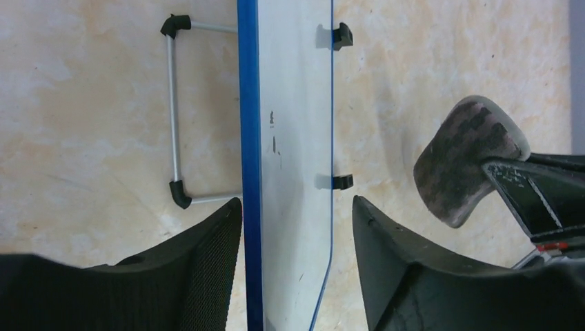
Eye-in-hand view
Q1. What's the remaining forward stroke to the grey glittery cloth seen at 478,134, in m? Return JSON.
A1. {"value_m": 0.099}

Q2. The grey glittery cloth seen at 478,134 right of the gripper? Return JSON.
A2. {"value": true}

